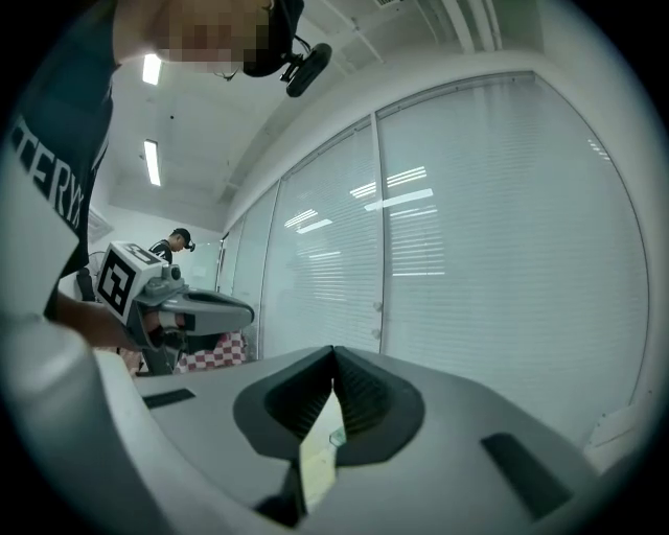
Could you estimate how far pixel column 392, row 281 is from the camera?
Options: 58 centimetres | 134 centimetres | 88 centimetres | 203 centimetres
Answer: 58 centimetres
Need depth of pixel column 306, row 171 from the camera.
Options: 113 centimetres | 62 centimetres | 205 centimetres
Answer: 113 centimetres
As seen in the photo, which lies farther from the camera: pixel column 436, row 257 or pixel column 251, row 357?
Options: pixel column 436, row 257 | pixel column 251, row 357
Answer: pixel column 251, row 357
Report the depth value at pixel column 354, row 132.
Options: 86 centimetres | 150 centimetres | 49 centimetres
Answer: 86 centimetres
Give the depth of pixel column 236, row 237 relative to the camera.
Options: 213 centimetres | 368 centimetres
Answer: 213 centimetres
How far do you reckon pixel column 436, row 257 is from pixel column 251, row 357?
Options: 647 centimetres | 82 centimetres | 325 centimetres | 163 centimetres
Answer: 163 centimetres
